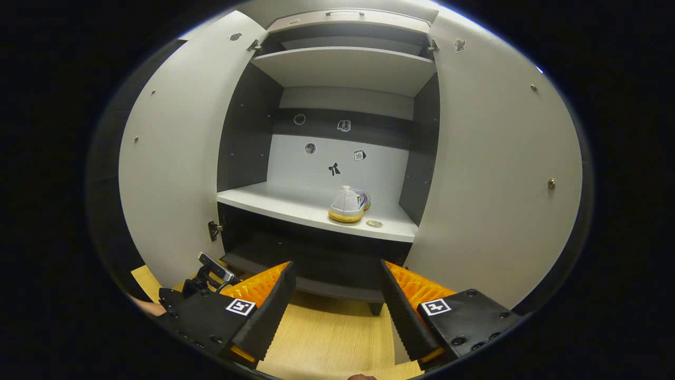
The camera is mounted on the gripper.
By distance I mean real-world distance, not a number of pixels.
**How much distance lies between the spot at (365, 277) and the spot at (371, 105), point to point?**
Just about 23.7 in.

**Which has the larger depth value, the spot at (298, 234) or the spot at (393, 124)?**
The spot at (298, 234), it's more distant.

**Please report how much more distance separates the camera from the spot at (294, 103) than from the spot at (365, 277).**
5.2 in behind.

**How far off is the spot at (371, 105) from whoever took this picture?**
That's 19.5 in.

